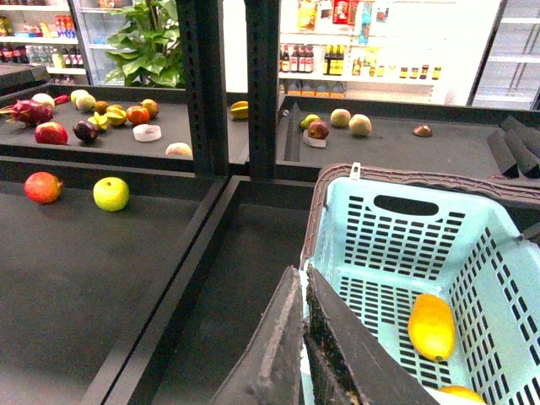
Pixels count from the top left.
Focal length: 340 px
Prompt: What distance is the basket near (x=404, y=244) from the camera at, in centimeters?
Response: about 59.8 centimeters

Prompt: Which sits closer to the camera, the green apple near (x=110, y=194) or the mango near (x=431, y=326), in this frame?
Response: the mango

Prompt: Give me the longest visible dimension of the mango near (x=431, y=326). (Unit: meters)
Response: about 0.104 meters

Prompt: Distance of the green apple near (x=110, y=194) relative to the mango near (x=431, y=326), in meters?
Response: about 0.735 meters

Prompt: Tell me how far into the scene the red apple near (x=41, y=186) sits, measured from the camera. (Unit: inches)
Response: about 33.3 inches

